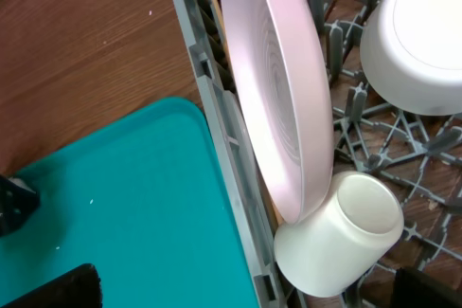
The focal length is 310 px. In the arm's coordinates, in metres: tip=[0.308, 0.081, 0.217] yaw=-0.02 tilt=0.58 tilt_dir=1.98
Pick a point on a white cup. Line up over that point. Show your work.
White cup: pixel (328, 246)
Where the gripper would land: (292, 235)
Error right in the picture: about 0.025 m
Error up in the picture: about -0.004 m
Picture right, in the arm's axes = (cos(yaw), sin(yaw)) = (cos(-0.02), sin(-0.02)) = (1.000, -0.020)
Picture up, in the arm's axes = (-sin(yaw), cos(yaw)) = (0.020, 1.000)
Move = error right * picture right + error up * picture up = 0.025 * (1.000, -0.020) + (-0.004) * (0.020, 1.000) = (0.025, -0.005) m
Goal = tip + move = (0.308, 0.081) + (0.025, -0.005) = (0.333, 0.076) m
Distance to move = sqrt(0.025^2 + (-0.005)^2) = 0.025 m
Lined up to begin with (within 0.02 m)? 0.025 >= 0.02, so no
